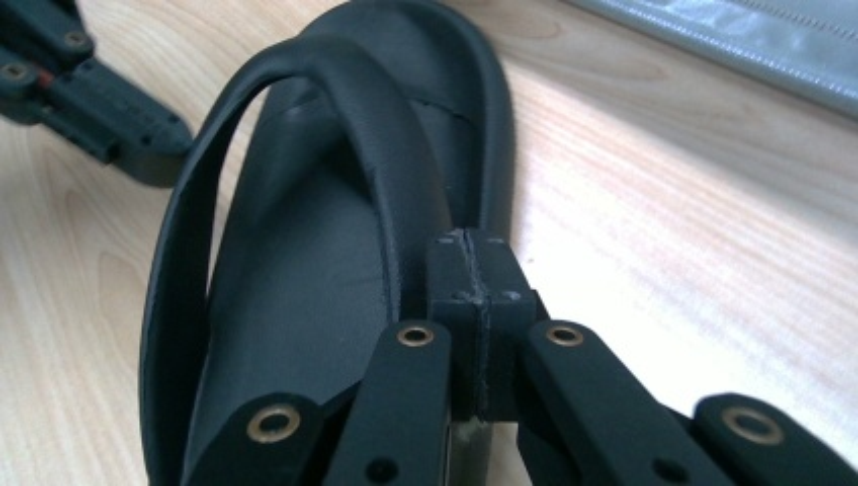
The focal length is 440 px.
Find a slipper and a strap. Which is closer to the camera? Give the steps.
Slipper: pixel (417, 88), depth ≈ 19.7 cm
Strap: pixel (320, 57), depth ≈ 13.1 cm
Compare the depths: 13.1 < 19.7
Closer to the camera: strap
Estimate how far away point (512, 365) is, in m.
0.079
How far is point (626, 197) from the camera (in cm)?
15.6
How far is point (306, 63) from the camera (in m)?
0.133
